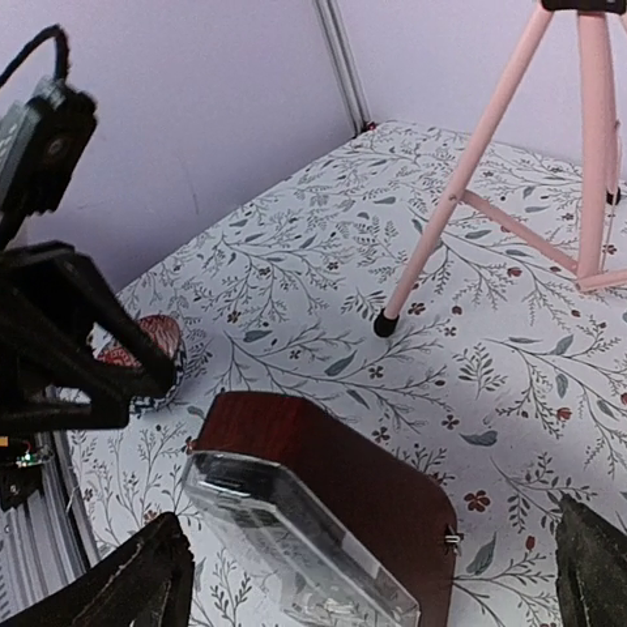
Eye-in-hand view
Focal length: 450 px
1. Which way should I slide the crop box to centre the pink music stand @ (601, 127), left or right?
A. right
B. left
A.
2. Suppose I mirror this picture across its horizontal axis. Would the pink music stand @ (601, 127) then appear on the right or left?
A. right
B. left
A.
